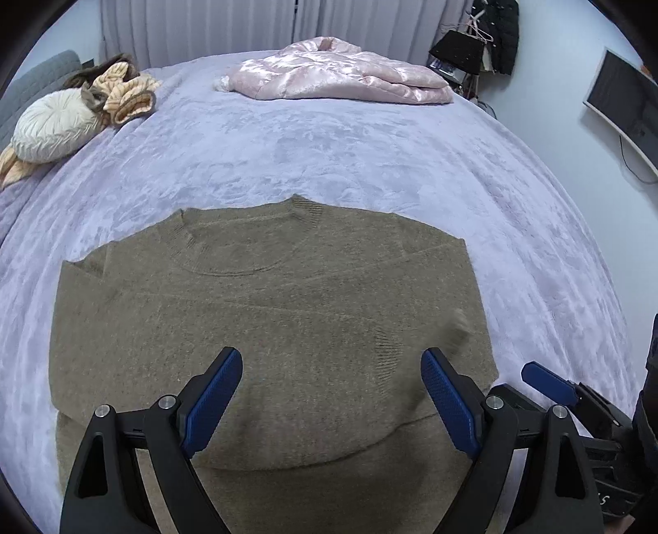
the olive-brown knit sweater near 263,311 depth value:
19 cm
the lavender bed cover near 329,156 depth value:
31 cm
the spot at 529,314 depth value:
22 cm
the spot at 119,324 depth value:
17 cm
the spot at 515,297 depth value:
23 cm
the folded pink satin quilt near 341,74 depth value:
42 cm
